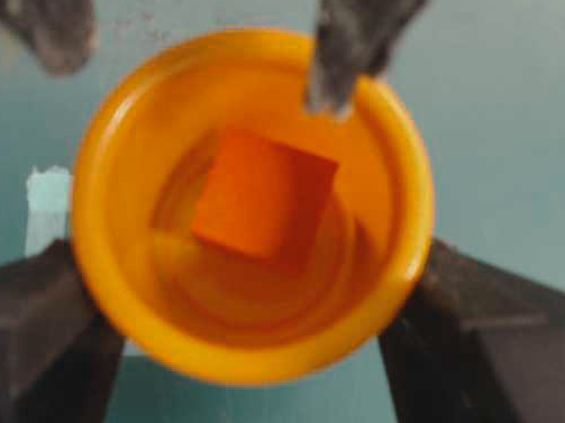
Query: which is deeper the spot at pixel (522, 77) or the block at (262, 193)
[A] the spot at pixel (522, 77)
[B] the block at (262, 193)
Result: A
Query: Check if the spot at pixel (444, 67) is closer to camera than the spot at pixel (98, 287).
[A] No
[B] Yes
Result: A
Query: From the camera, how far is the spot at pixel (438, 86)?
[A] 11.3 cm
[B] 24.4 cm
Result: B
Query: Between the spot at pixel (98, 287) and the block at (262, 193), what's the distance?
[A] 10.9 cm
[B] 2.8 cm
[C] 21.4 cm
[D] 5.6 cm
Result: B
